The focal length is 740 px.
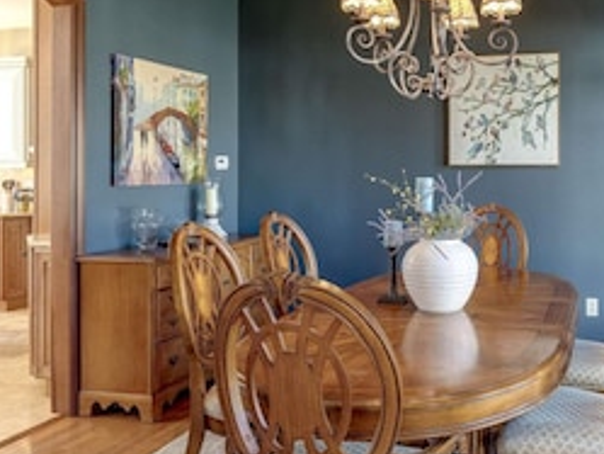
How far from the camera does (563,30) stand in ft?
15.5

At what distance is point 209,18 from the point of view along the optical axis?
5415 mm

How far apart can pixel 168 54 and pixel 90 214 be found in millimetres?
1240

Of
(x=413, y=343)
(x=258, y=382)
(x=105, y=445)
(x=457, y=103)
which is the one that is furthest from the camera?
(x=457, y=103)

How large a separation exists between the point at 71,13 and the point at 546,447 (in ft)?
10.9

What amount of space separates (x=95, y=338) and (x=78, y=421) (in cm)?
42

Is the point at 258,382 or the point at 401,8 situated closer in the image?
the point at 258,382

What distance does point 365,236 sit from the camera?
5484mm

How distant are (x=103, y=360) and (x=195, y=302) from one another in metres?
1.67

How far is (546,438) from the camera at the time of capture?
2.20m

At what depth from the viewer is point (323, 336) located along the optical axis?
5.33 ft

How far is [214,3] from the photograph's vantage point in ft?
17.9

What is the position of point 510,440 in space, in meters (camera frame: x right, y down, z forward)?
(0.64, 0.65, 2.25)

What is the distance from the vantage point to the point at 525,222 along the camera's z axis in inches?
195

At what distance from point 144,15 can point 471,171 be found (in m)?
2.36

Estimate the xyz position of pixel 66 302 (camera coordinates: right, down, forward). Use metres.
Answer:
(-1.19, 0.38, 4.27)

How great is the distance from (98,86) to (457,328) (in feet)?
9.08

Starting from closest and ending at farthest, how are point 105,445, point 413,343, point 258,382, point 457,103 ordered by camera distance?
1. point 258,382
2. point 413,343
3. point 105,445
4. point 457,103

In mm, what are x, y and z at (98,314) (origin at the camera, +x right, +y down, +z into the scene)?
(-1028, 442, 4245)

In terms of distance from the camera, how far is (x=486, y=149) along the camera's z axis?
5020 millimetres

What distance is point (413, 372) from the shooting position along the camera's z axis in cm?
190

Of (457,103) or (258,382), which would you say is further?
(457,103)

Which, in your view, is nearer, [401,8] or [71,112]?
[71,112]
